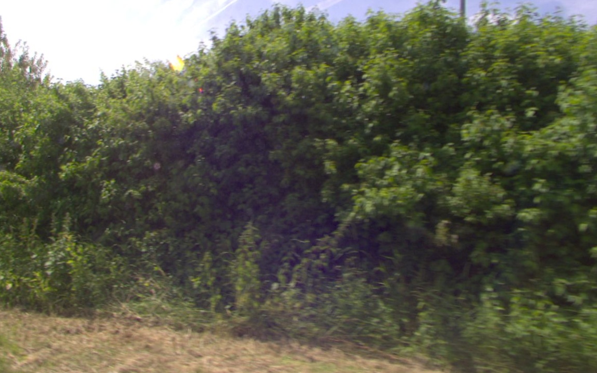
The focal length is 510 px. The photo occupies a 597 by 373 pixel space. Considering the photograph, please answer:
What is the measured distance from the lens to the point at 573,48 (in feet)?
19.7

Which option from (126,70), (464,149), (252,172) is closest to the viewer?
(464,149)

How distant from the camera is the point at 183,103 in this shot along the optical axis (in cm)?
694

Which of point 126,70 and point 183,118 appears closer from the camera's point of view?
point 183,118

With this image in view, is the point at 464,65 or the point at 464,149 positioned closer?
the point at 464,149

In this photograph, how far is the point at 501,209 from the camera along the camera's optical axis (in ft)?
16.4

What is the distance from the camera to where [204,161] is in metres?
6.77

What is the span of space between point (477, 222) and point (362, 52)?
2.88 meters

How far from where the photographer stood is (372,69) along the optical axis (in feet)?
22.2

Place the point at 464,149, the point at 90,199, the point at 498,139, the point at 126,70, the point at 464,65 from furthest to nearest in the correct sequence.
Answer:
the point at 126,70 > the point at 90,199 > the point at 464,65 > the point at 464,149 > the point at 498,139

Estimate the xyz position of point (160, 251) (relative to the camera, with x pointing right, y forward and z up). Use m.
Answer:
(-1.80, 6.55, -0.82)

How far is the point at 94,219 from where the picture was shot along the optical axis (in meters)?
7.37

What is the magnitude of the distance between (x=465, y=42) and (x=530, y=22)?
2.28 ft

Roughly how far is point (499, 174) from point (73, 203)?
566 cm

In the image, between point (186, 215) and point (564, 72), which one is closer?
point (564, 72)

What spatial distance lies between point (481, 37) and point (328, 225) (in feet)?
9.40

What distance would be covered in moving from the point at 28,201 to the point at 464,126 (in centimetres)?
620

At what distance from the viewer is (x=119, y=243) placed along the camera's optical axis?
7.06 metres

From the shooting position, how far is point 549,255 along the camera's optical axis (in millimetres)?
5278

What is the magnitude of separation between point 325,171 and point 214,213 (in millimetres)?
1570

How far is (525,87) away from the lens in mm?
6135

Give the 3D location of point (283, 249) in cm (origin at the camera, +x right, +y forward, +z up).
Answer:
(-20, 612, -72)

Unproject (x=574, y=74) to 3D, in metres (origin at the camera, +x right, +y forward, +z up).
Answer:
(2.97, 5.95, 1.18)
